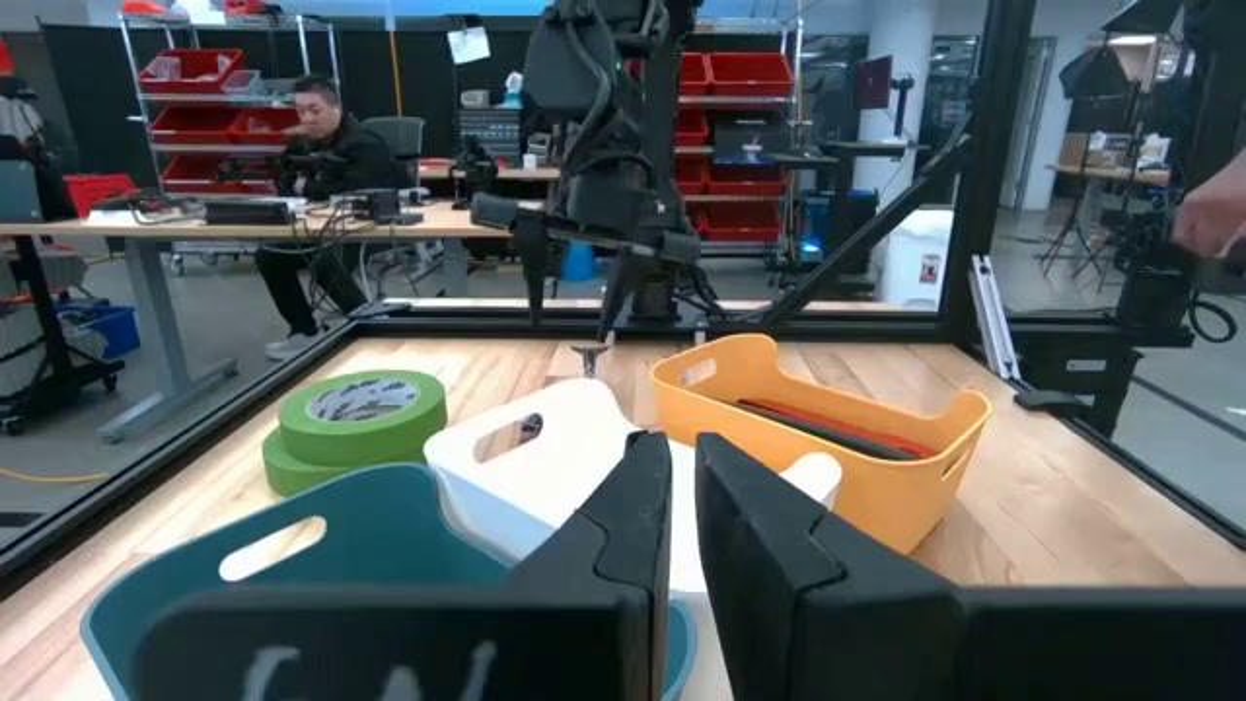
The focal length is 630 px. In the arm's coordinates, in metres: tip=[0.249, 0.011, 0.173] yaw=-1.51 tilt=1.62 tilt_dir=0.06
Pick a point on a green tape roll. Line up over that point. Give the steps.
Green tape roll: pixel (361, 419)
Spot straight below the gripper: below the picture
Gap right in the picture ≈ -0.201 m
Gap up in the picture ≈ 0.317 m
Picture right, in the arm's axes = (cos(yaw), sin(yaw)) = (cos(-1.51), sin(-1.51)) = (0.061, -0.998)
Picture up, in the arm's axes = (-sin(yaw), cos(yaw)) = (0.998, 0.061)
Move = gap right × picture right + gap up × picture up = -0.201 × (0.061, -0.998) + 0.317 × (0.998, 0.061) = (0.304, 0.220) m
New position = tip + move = (0.249, 0.011) + (0.304, 0.220) = (0.553, 0.231) m
Length of the move = √(0.304² + 0.220²) = 0.375 m
Lined up before the move (within 0.02 m)? 0.375 ≥ 0.02, so no
